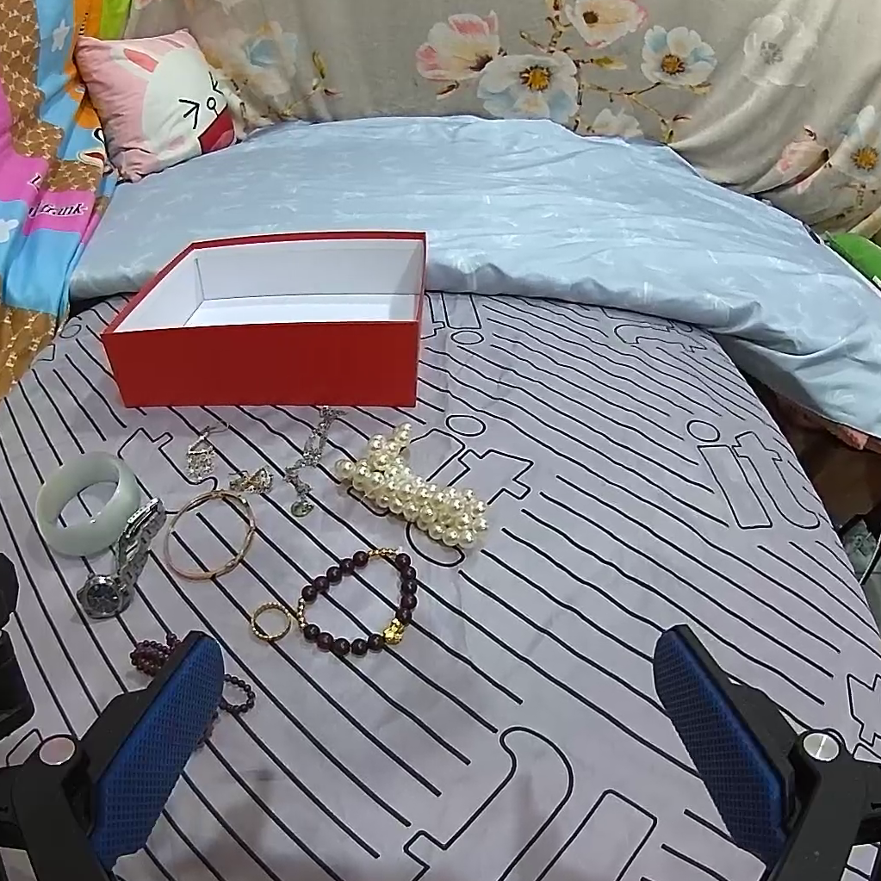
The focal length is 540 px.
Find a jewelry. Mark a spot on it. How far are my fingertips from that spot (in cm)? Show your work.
Where the fingertips would meet: pixel (444, 636), depth ≈ 12.9 cm
Jewelry: pixel (448, 513), depth ≈ 27.8 cm
Ahead = object depth − fingertip depth = 27.8 − 12.9 = 14.9 cm
Right of the fingertips ≈ 0.3 cm
Down from the fingertips ≈ -2.4 cm
Total distance = √(ahead² + right² + down²) = √(14.9² + 0.3² + (-2.4)²) = 15.1 cm
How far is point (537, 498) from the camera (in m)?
0.309
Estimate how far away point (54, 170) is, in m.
0.559
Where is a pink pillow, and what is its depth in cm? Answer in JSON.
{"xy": [157, 94], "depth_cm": 70.1}
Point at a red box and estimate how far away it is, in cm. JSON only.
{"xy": [338, 292], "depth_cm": 48.1}
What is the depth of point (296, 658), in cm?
23.5
